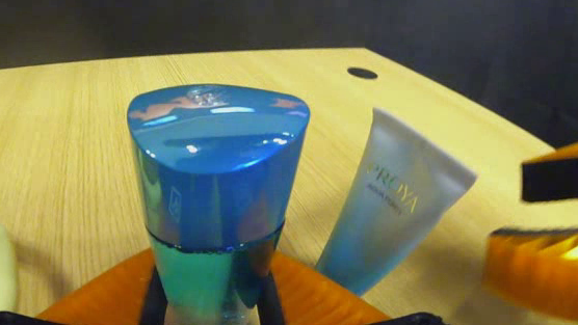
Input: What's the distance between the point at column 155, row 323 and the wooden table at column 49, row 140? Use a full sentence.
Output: Taking depth into account, the point at column 155, row 323 and the wooden table at column 49, row 140 are 257 mm apart.
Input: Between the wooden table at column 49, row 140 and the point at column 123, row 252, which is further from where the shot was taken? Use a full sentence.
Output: Comparing how far the point at column 123, row 252 and the wooden table at column 49, row 140 are from the camera, the farther is the wooden table at column 49, row 140.
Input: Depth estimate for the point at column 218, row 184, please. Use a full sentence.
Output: Looking through the camera, the point at column 218, row 184 is about 66 mm away.
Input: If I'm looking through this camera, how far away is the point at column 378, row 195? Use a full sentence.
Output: The point at column 378, row 195 lies at roughly 126 mm from the camera.
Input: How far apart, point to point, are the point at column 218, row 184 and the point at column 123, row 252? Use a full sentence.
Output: The segment joining the point at column 218, row 184 and the point at column 123, row 252 has a length of 161 mm.
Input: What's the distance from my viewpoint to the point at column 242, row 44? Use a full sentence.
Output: The point at column 242, row 44 has a depth from the camera of 523 mm.
